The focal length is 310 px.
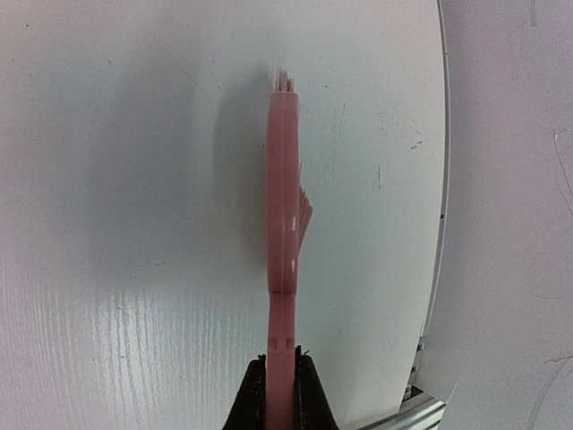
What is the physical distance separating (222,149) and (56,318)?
14.5 centimetres

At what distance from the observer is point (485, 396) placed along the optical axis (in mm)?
234

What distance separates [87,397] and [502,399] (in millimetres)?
364

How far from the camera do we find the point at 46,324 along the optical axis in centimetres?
13.8

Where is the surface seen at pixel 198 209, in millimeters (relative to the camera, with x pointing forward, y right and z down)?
(178, -48, -4)

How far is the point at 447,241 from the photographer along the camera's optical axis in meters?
0.303

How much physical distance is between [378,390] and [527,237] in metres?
0.206

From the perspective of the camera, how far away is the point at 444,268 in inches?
11.94

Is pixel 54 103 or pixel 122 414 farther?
pixel 122 414

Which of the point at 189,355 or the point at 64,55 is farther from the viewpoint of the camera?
the point at 189,355

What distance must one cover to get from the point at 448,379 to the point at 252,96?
34.8cm

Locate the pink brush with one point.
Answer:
[283,197]

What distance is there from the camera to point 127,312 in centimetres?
16.1

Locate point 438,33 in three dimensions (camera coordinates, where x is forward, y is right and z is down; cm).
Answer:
(27.2, 17.7, -20.4)

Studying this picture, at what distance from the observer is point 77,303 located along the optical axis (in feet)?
0.484

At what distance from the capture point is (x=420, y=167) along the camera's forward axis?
0.260 metres

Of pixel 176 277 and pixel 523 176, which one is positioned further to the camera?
pixel 523 176

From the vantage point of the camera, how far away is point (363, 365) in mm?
248
